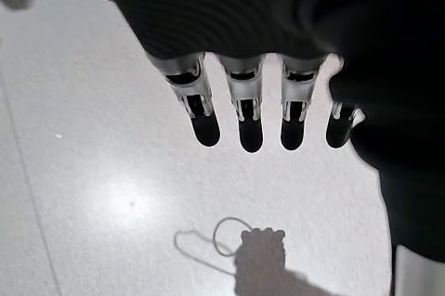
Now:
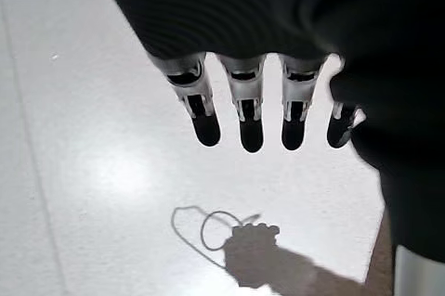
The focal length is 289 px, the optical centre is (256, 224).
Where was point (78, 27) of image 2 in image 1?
[78, 101]
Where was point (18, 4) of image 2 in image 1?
[17, 83]
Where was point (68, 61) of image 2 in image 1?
[71, 137]
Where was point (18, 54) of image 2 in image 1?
[21, 134]
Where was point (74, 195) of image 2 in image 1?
[87, 273]
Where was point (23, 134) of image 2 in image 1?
[33, 215]
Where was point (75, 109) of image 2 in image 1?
[82, 186]
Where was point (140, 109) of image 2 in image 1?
[145, 179]
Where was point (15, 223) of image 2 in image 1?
out of view
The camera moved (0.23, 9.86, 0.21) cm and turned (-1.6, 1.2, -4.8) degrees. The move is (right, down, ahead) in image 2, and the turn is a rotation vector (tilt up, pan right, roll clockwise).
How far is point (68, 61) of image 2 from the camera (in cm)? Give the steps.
Match in image 1: (71, 137)
Lens distortion: small
With the camera's turn undone = (71, 137) rotated by (1.6, -1.2, 4.8) degrees = (69, 111)
Parallax in y = 111 - 61 = 50 px
Pixels from centre = 111 - 224 = -113 px
Depth = (focal length * move down - pixels from centre * move ahead) / parallax = (289 * 9.86 - (-113) * 0.21) / 50 = (2849.54 - (-23.73)) / 50 = 2873.27 / 50 = 57.5 cm
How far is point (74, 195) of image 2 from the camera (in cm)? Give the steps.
Match in image 1: (87, 273)
Lens distortion: small
With the camera's turn undone = (87, 273) rotated by (1.6, -1.2, 4.8) degrees = (76, 251)
Parallax in y = 251 - 195 = 56 px
Pixels from centre = 251 - 224 = 27 px
Depth = (focal length * move down - pixels from centre * move ahead) / parallax = (289 * 9.86 - 27 * 0.21) / 56 = (2849.54 - 5.67) / 56 = 2843.87 / 56 = 50.8 cm
